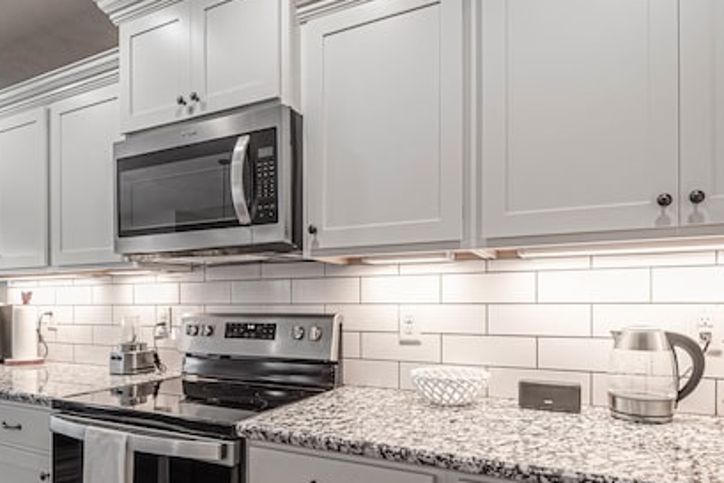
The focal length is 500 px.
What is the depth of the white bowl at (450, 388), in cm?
154.2
